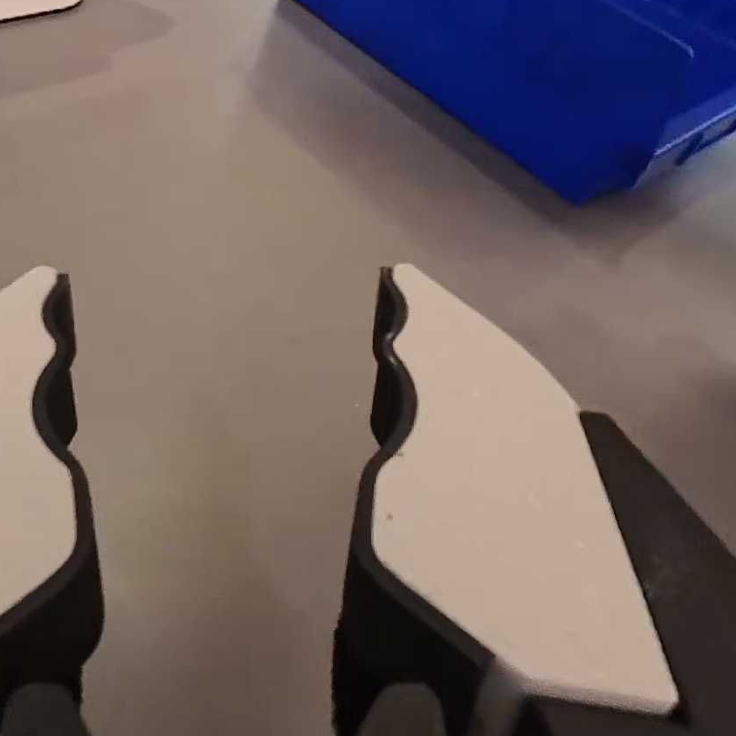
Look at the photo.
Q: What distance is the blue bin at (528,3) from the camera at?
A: 38.0 cm
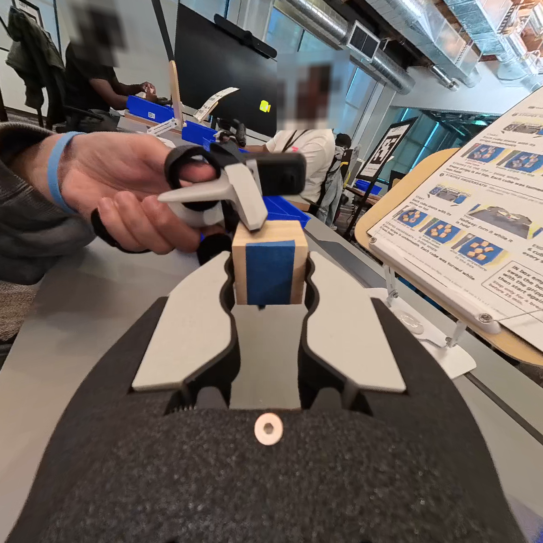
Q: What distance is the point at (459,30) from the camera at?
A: 340.9 cm
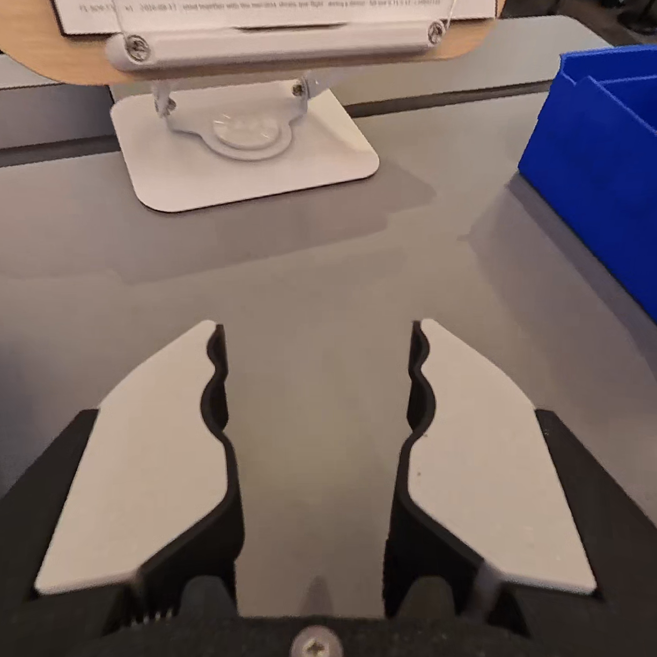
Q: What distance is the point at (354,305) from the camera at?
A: 33.1 cm
